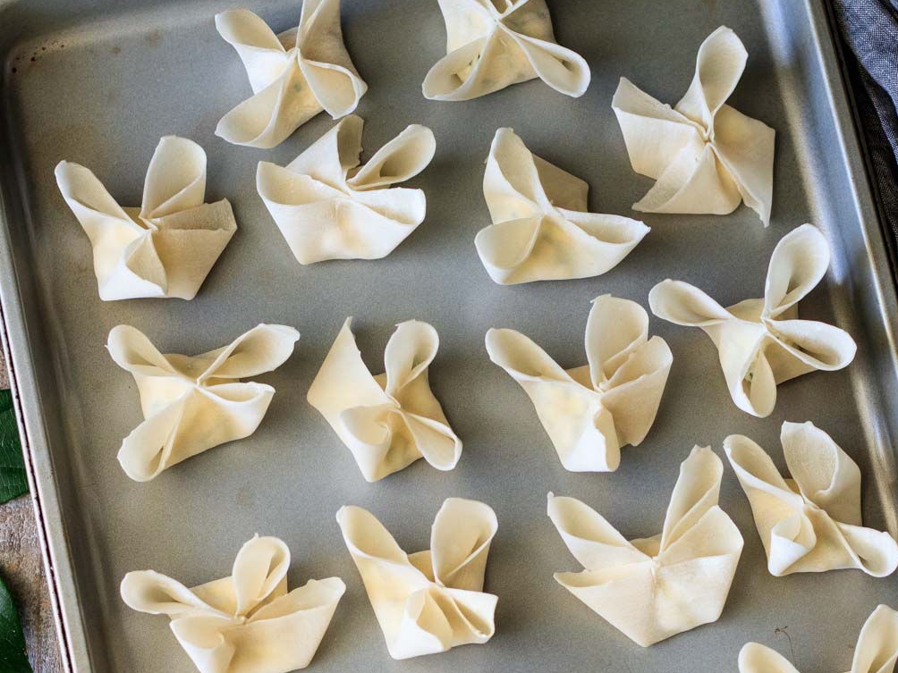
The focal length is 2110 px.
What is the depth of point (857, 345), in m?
0.788
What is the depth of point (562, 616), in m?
0.767
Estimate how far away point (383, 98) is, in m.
0.793
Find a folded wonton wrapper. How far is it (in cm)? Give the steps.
Location: (241, 615)
Edges: (124, 602), (330, 620)
Size in the image = sqrt((330 - 124)^2 + (620 - 602)^2) = 207 px
True size: about 7.3 cm
Depth = focal length * true size / size in the image = 2110 * 7.3 / 207 = 74.4 cm
